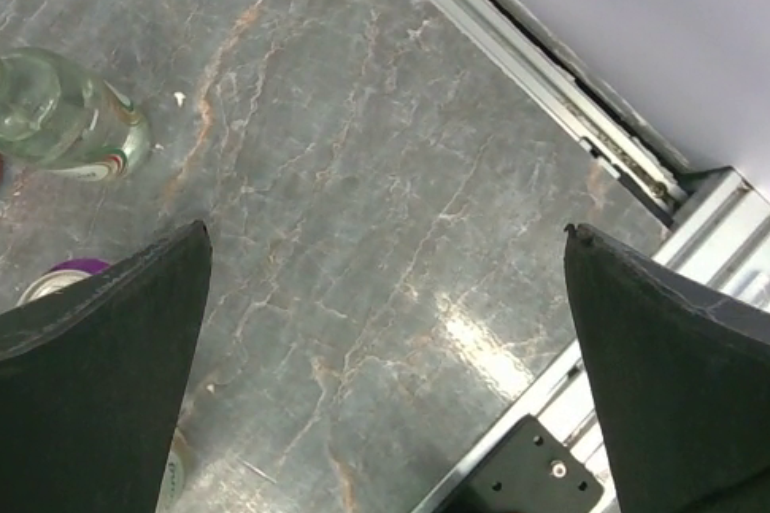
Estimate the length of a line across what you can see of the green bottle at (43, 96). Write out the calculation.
Actual span ≈ 6.1 cm
Edge pixels: (20, 160), (59, 56)
Span in the image = √((59 - 20)² + (160 - 56)²) = 111 px
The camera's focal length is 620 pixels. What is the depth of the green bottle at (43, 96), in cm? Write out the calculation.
Distance = focal length × actual span / span in the image = 620 × 6.1 / 111 = 34.1 cm
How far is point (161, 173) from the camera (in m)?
0.440
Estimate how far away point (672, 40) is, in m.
0.379
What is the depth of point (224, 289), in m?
0.429
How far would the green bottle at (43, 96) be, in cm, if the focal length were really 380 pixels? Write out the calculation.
Distance = focal length × actual span / span in the image = 380 × 6.1 / 111 = 20.9 cm
